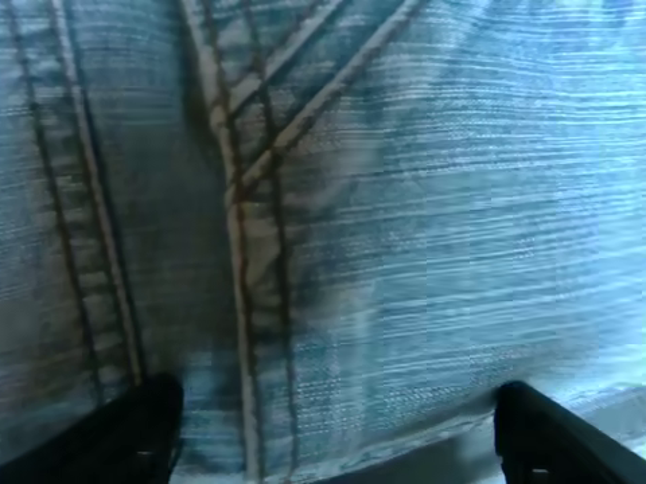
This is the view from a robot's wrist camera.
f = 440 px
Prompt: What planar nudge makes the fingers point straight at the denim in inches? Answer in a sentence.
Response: You'd go 0.2in right and 1.5in up.

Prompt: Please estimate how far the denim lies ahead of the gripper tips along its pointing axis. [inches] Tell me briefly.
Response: 0.6in more.

